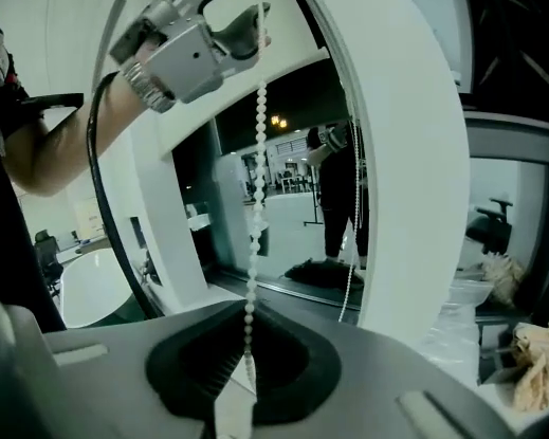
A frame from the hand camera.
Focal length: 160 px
**Question:** Can you tell me which is farther away, the point at (371, 299) or the point at (215, 277)? Format: JSON
**Answer:** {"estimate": "point at (215, 277)"}

**Question:** Which lies at a shorter distance from the camera: the point at (370, 298) or the point at (397, 222)? Format: JSON
**Answer:** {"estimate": "point at (397, 222)"}

**Question:** which is deeper the point at (221, 93) or the point at (390, 309)
Format: JSON
**Answer:** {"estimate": "point at (221, 93)"}

**Question:** Quick one: depth of the point at (380, 132) in millimeters? Format: JSON
**Answer:** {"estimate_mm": 110}

